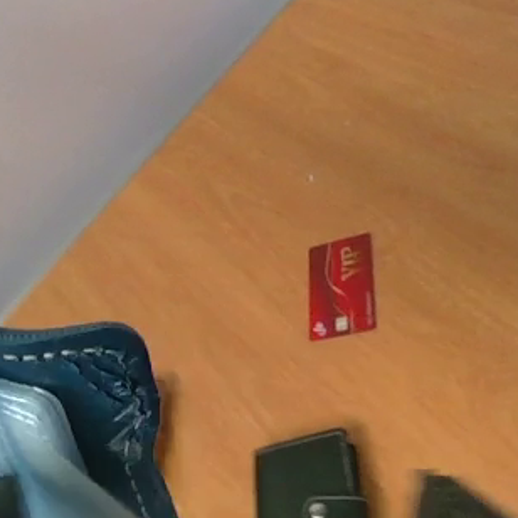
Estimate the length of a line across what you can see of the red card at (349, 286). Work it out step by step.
Real span ~ 5.1 cm
Edges: (309, 288), (373, 285)
Span in the image = sqrt((373 - 309)**2 + (288 - 285)**2) = 64 px
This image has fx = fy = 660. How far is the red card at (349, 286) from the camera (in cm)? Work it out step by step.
Distance = focal length * real span / span in the image = 660 * 5.1 / 64 = 52.6 cm
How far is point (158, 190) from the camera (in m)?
0.687
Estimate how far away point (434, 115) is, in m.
0.540
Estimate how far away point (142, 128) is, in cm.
77.7
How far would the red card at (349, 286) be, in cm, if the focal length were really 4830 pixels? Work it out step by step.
Distance = focal length * real span / span in the image = 4830 * 5.1 / 64 = 384.9 cm
